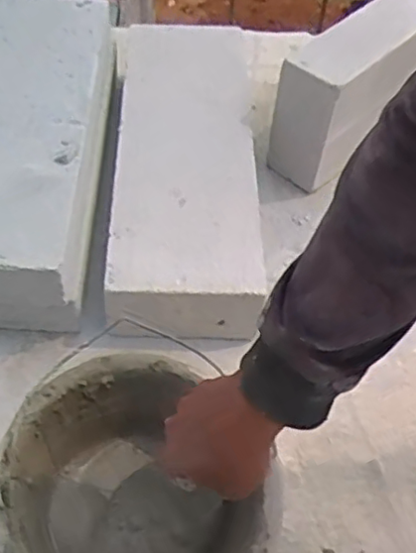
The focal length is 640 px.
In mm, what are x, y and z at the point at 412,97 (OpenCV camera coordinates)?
(98, -86, 318)

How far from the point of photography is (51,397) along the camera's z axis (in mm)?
596

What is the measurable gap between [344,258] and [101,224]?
515 millimetres

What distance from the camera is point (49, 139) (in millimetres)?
841

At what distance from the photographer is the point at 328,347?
37.9cm

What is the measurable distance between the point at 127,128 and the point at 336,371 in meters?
0.653

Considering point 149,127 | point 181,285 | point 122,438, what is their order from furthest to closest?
point 149,127 > point 181,285 > point 122,438

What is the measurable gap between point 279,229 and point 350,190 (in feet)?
2.022

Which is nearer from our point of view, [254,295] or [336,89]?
[254,295]

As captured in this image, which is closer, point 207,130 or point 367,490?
point 367,490

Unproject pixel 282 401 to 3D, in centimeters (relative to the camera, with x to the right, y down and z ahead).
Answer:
(4.7, 8.0, 40.6)

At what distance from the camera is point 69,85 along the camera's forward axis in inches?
36.35

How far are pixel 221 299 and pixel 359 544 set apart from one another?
314 mm

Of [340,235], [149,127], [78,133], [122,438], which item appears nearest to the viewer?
[340,235]

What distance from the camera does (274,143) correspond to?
1004 millimetres

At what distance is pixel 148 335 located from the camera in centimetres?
80.8

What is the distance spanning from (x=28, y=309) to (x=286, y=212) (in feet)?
1.392

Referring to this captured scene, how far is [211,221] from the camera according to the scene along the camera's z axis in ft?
2.796

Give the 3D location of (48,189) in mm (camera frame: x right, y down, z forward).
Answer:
(-201, -109, 796)

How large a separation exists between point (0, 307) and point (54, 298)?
74mm

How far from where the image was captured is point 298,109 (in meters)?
0.951

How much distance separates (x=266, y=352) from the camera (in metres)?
0.397

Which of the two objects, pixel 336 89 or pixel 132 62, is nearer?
pixel 336 89
